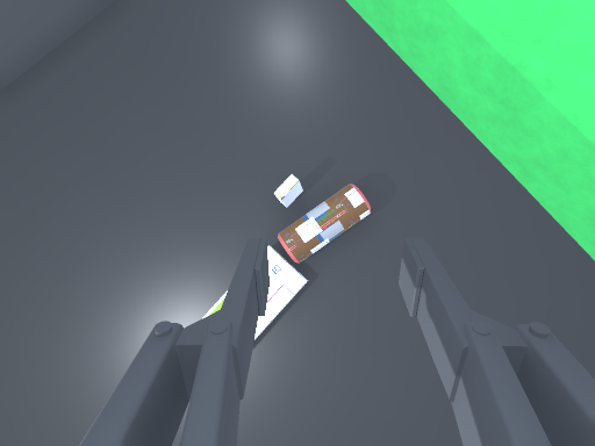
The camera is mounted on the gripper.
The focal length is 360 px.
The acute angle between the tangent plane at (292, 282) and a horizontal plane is 0°.
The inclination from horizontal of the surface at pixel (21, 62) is 90°.
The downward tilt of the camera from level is 80°.
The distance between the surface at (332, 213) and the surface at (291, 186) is 6.9 cm.
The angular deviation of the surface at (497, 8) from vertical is 0°.
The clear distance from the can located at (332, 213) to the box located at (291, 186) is 3.1 cm.
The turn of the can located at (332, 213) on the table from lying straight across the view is 35°.
